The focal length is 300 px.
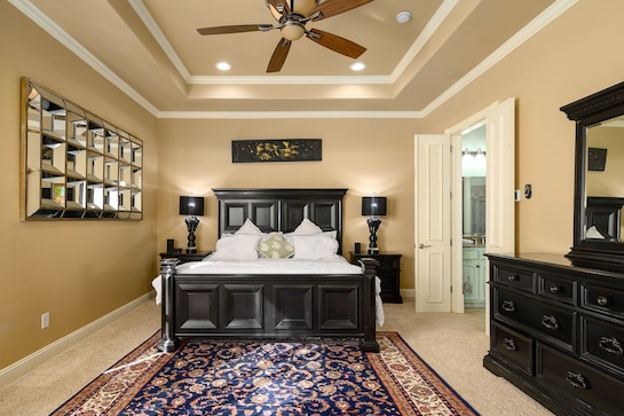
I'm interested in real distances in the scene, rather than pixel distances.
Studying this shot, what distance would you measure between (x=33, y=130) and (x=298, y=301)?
279 centimetres

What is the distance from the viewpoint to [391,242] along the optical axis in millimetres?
5131

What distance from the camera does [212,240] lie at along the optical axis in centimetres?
496

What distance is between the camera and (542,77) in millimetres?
2854

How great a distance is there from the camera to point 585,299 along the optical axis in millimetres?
1889

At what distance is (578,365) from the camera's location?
1.89m

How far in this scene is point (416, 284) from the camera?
4.30 metres

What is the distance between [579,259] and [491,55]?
232 cm

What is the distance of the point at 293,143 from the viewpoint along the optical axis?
5068mm

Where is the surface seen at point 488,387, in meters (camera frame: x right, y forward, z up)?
(1.34, 2.35, -1.38)

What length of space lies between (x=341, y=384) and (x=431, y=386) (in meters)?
0.69

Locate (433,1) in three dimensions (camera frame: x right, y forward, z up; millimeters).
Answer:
(1127, 2999, 1932)

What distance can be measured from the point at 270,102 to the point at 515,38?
9.87 feet

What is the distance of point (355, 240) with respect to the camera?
16.7 ft

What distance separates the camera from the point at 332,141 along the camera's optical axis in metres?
5.14

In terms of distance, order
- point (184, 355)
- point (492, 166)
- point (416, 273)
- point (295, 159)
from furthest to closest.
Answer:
point (295, 159), point (416, 273), point (492, 166), point (184, 355)

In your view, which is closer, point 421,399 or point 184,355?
point 421,399

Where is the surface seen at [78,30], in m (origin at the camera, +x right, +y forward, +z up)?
(-2.20, 2.78, 1.66)

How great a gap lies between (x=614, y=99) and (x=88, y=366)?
4418 millimetres

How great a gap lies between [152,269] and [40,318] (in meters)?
2.20

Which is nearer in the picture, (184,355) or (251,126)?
(184,355)

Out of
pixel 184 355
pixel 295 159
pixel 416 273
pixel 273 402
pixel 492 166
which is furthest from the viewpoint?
pixel 295 159

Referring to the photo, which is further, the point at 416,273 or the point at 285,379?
the point at 416,273
